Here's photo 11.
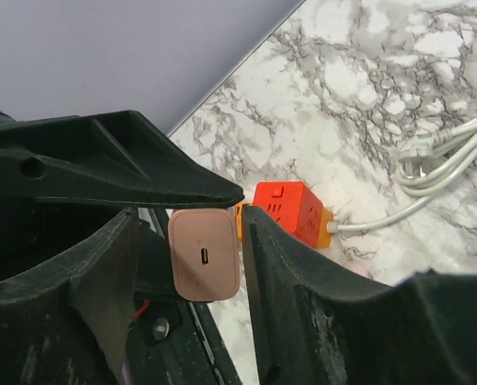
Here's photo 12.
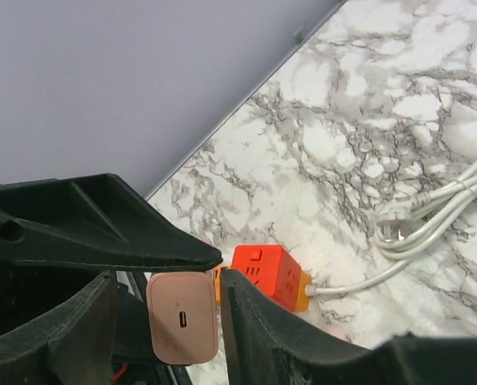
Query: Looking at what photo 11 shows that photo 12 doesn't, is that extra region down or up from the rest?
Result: Down
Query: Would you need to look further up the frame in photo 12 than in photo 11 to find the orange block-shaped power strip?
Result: No
